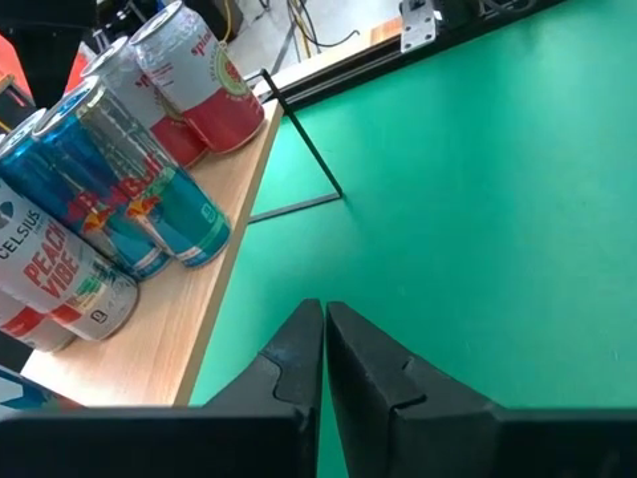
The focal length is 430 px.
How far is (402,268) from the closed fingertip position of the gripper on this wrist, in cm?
31.8

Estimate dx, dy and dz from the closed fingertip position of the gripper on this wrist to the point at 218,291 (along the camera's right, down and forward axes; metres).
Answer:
(-0.071, 0.016, 0.183)

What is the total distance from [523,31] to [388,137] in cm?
21.4

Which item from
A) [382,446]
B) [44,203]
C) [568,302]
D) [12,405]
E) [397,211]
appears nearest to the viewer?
[382,446]

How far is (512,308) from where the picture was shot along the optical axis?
34.4 cm

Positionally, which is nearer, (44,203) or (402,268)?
(44,203)

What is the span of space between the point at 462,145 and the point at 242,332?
0.316m

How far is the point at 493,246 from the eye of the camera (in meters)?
0.386

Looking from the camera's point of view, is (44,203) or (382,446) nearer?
(382,446)

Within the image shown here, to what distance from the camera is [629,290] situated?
0.314 metres

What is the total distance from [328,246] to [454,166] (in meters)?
0.159

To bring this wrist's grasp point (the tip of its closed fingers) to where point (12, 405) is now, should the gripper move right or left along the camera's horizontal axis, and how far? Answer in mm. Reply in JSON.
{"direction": "left", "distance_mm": 129}

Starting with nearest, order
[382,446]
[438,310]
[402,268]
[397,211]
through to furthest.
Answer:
[382,446] < [438,310] < [402,268] < [397,211]

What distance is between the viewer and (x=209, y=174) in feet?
1.296

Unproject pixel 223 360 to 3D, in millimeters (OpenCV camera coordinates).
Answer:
(-103, 130, 454)

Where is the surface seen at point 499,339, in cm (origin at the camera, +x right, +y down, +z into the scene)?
(13.5, 7.5, 33.3)

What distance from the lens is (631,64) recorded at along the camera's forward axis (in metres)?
0.443

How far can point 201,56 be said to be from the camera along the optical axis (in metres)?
0.339

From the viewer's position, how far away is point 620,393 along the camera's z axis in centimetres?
27.9

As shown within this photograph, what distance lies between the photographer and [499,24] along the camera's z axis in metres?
0.591

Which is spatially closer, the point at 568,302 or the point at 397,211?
the point at 568,302

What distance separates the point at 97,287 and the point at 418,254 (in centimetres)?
28.2

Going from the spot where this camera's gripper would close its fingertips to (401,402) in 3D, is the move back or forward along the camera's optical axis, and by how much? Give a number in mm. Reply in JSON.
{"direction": "back", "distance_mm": 50}

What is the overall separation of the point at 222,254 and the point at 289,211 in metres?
0.258

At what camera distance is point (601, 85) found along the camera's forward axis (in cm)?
44.4

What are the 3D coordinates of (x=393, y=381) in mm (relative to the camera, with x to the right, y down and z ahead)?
(11, 21, 65)

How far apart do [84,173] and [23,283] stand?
3.27 inches
